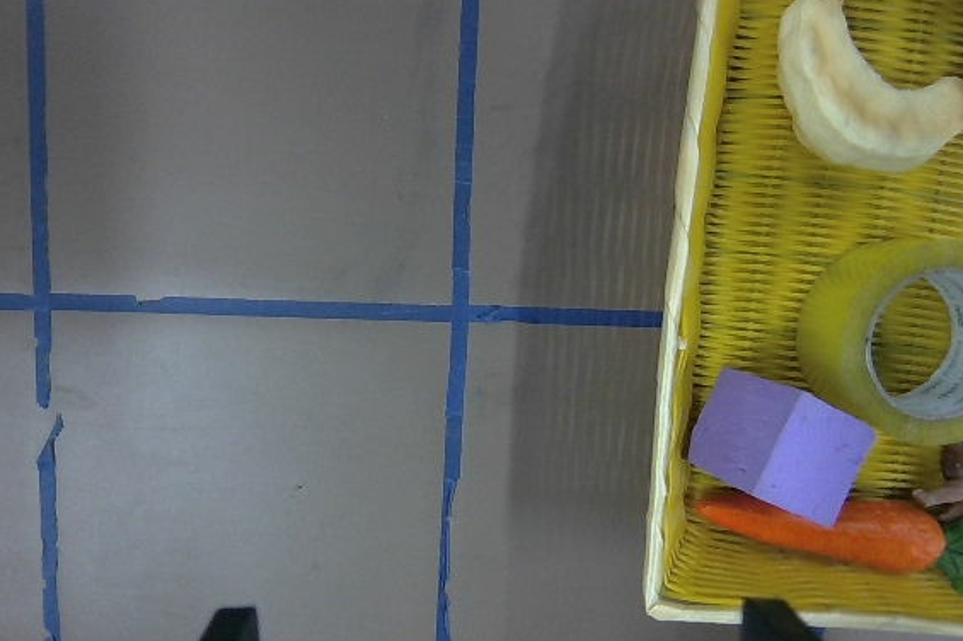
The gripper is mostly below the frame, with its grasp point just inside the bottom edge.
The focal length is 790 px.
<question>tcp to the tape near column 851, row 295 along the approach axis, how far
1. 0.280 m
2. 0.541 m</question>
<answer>1.</answer>
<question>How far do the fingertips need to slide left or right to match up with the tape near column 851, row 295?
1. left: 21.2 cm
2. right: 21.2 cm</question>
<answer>2.</answer>
